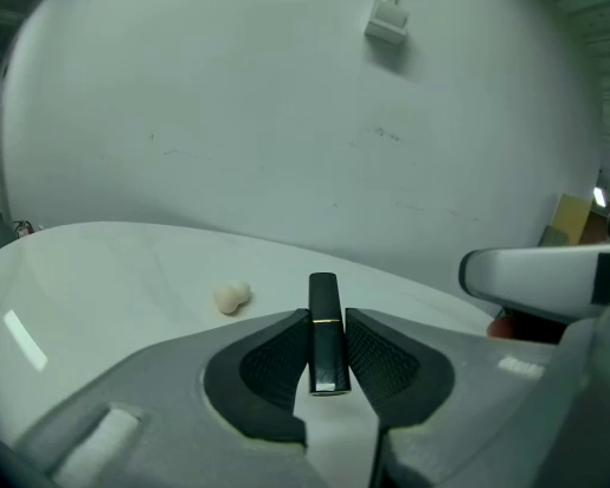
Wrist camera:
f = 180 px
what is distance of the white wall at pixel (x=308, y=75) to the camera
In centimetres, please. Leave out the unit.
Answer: 28.7
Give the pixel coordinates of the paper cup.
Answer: no paper cup visible
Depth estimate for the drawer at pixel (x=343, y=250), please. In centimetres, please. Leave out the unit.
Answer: drawer not found
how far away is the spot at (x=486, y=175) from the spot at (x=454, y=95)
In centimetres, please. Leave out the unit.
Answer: 26.1
